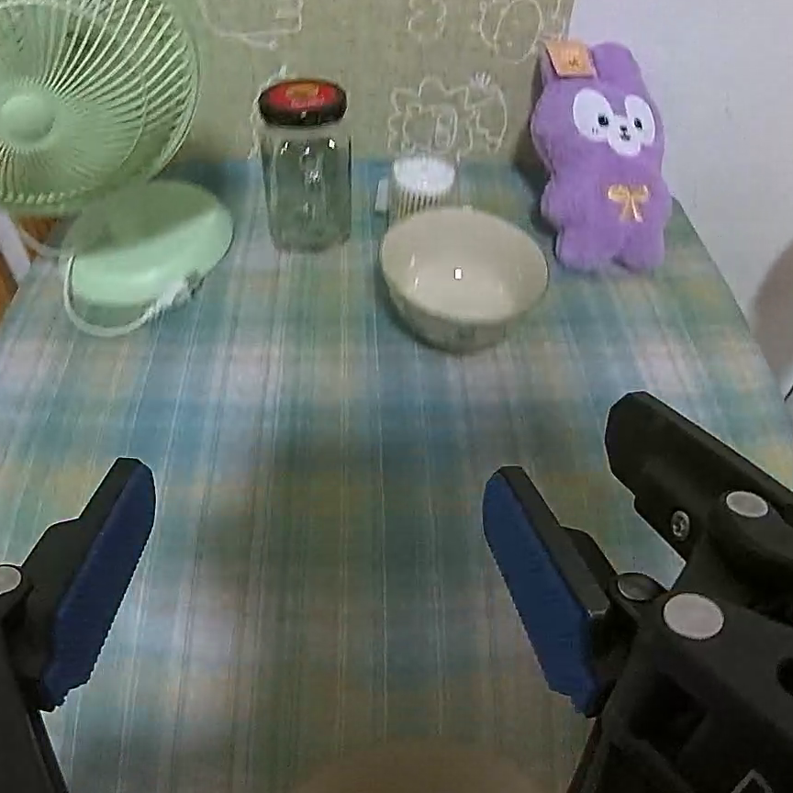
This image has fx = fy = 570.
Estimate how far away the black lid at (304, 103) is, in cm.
45.6
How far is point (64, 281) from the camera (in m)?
0.479
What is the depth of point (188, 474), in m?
0.365
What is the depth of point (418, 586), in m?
0.306
